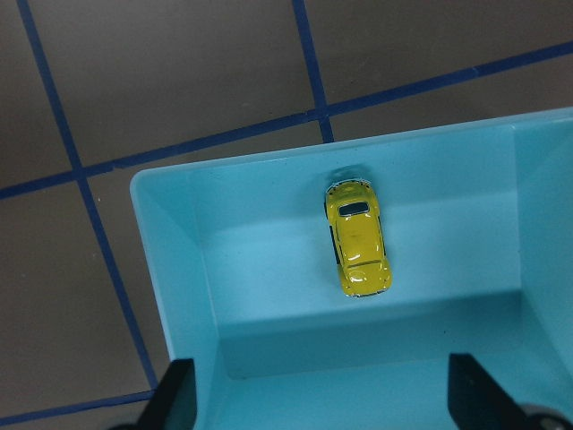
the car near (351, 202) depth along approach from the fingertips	8.0 inches
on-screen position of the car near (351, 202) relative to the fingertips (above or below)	above
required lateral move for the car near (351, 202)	right
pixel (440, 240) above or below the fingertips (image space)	above
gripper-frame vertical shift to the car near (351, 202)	up 2.0 inches
